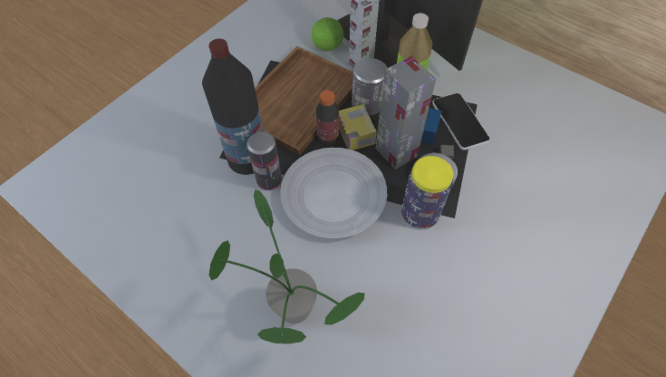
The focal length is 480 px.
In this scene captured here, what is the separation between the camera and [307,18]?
1.271 metres

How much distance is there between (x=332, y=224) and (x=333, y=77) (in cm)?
39.9

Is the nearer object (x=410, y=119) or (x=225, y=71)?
(x=225, y=71)

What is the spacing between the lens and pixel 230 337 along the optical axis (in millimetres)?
829

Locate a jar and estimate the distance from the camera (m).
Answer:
(427,191), 0.826 m

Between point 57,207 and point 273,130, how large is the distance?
472 millimetres

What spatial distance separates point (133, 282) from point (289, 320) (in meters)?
0.312

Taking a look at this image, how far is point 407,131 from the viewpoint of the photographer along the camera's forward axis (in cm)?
91.8

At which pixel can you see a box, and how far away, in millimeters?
(403, 111), 862 millimeters

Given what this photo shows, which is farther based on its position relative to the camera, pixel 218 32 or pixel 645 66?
pixel 218 32

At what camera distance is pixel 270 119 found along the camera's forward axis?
108.5 centimetres

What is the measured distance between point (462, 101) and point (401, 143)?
0.254 metres

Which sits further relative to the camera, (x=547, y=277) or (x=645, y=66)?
(x=645, y=66)

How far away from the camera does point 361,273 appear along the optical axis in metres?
0.891

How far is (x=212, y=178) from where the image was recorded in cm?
100.3

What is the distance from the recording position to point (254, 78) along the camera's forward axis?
3.795ft

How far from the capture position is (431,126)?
102.3 cm

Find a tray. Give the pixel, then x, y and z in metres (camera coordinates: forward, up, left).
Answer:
[299, 96], at (1.120, 0.215, 0.078)

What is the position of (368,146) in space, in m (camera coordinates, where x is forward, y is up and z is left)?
(1.046, 0.092, -0.077)

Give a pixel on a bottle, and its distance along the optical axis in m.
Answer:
(232, 104), 0.825 m

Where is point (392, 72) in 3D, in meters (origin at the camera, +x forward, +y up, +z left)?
(0.842, 0.204, -0.105)
